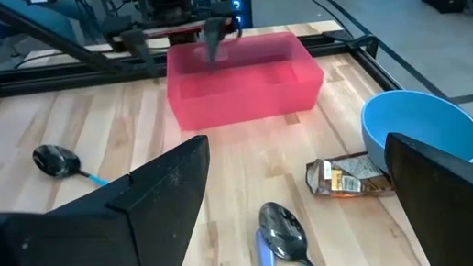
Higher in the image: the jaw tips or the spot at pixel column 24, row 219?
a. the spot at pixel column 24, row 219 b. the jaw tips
b.

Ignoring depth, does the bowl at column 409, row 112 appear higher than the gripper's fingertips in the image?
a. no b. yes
b.

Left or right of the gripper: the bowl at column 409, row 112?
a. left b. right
b.

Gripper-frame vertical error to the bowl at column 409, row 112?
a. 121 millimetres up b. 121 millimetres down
b.

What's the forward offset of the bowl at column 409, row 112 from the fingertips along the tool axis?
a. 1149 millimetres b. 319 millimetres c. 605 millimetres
b.

